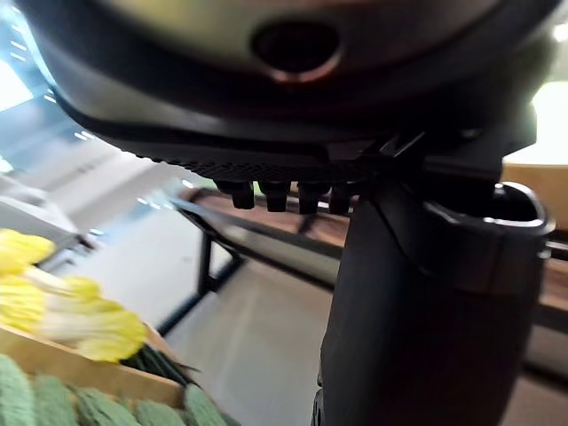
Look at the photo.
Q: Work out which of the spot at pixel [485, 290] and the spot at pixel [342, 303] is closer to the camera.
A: the spot at pixel [485, 290]
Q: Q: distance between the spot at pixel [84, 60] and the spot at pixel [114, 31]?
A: 0.8 centimetres
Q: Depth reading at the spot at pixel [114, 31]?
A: 3.9 centimetres
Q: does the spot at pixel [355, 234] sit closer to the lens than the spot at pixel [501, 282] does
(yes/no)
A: no
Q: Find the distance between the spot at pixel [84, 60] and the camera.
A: 4.3 centimetres
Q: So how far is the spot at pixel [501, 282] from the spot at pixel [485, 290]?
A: 0.3 centimetres
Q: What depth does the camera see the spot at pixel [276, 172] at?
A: 7.1 centimetres
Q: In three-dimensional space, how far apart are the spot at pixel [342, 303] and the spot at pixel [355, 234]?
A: 1.9 centimetres
